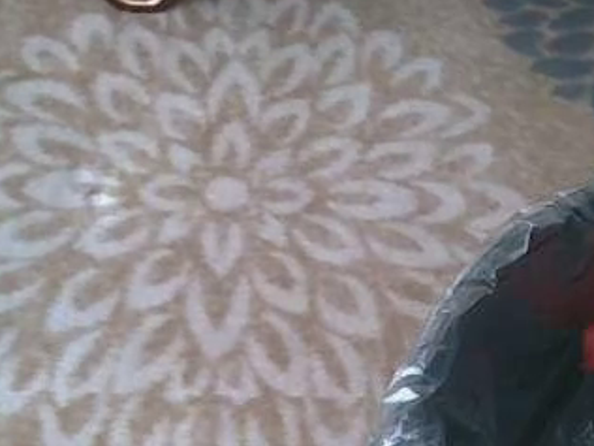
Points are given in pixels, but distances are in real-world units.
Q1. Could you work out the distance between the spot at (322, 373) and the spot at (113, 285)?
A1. That's roughly 15.5 cm.

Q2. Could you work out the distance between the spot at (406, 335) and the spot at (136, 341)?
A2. That's roughly 18.2 cm.

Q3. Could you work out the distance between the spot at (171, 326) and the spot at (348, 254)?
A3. That's roughly 13.5 cm.

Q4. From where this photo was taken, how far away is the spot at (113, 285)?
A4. It's roughly 51.4 cm from the lens.

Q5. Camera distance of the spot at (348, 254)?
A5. The spot at (348, 254) sits about 53.7 cm away.

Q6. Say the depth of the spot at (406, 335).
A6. The camera is 50.3 cm from the spot at (406, 335).

